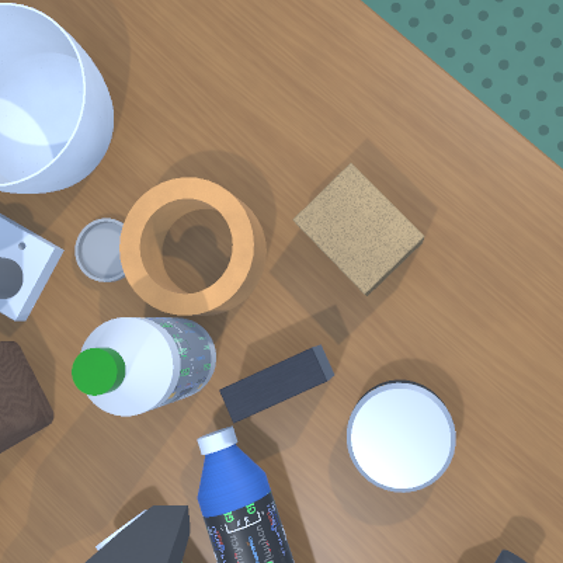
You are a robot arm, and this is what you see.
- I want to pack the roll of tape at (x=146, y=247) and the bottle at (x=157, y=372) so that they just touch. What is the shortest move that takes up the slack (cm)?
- About 0.5 cm
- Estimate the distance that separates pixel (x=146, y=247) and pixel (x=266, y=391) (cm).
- About 15.6 cm
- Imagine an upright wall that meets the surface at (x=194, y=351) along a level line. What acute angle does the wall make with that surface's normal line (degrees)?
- About 90°
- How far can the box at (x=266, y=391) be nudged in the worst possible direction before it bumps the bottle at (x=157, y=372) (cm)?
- About 2.3 cm
